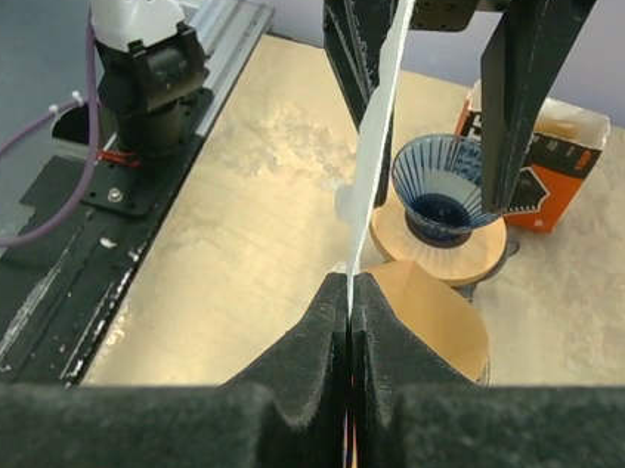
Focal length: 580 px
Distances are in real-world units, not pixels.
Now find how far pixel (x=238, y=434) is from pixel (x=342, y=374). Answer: 52 mm
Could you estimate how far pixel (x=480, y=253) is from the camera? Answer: 479 mm
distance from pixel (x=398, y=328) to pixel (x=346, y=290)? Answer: 26 mm
